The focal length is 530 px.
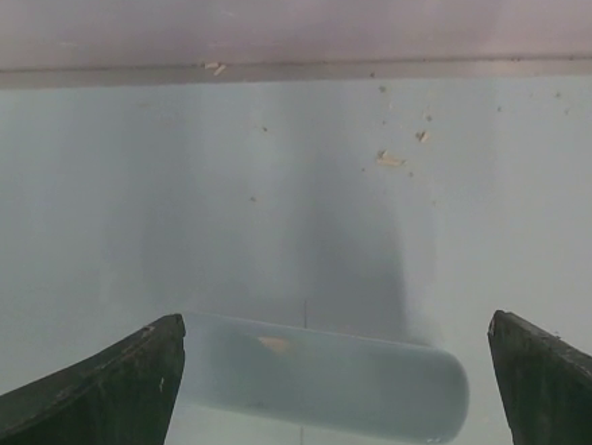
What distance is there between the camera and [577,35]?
0.20 metres

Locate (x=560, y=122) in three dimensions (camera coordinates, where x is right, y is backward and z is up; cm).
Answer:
(10.8, -20.7, 4.1)

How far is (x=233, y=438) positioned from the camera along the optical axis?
0.649 ft

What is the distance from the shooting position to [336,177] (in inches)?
8.29

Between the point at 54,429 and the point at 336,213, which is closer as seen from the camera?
the point at 54,429

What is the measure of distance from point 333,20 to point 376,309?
0.11m

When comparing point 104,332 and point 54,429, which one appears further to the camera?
point 104,332

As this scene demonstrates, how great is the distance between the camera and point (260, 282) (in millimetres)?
206

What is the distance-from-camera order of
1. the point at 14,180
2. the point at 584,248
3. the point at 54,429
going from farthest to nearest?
the point at 14,180 → the point at 584,248 → the point at 54,429

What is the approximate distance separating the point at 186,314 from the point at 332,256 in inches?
2.33

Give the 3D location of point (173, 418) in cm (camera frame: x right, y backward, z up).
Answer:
(-4.6, -20.0, -7.4)

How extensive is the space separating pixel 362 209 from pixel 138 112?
0.10 metres

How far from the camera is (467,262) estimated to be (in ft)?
0.66

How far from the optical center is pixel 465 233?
0.20 metres

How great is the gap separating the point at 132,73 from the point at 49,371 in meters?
0.12

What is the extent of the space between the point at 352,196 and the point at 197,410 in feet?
0.33

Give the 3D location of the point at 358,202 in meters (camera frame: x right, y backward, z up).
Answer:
(0.025, -0.208, 0.008)

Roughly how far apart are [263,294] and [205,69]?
9.5cm

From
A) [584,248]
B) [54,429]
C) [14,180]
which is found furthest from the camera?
[14,180]

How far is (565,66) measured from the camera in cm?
21.0

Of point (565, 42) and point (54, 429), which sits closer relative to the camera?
point (54, 429)

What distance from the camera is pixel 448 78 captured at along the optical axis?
21.2 centimetres

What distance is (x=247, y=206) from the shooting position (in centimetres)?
21.1
